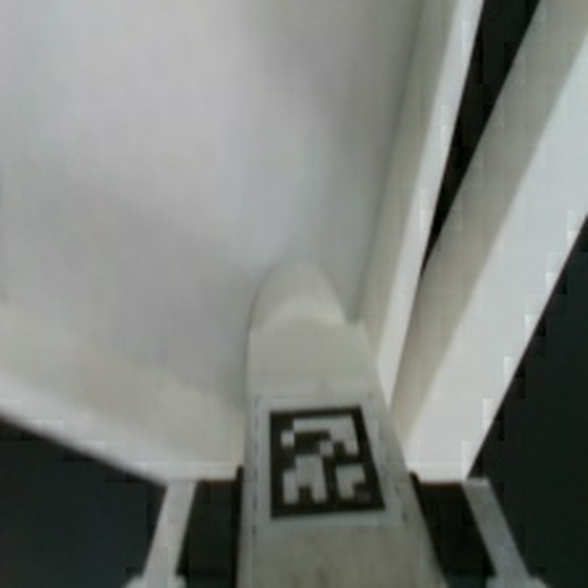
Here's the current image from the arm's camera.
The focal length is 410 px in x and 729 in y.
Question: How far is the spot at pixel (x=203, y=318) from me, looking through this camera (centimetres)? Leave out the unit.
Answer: 14.1

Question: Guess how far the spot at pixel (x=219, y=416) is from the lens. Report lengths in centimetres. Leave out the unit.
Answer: 14.3

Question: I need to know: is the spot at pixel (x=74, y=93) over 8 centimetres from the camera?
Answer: yes

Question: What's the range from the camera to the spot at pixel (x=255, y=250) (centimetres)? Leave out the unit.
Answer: 13.9

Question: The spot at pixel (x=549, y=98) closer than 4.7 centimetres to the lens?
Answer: no

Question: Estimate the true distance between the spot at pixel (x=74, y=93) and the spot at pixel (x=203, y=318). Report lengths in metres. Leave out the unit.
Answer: 0.055

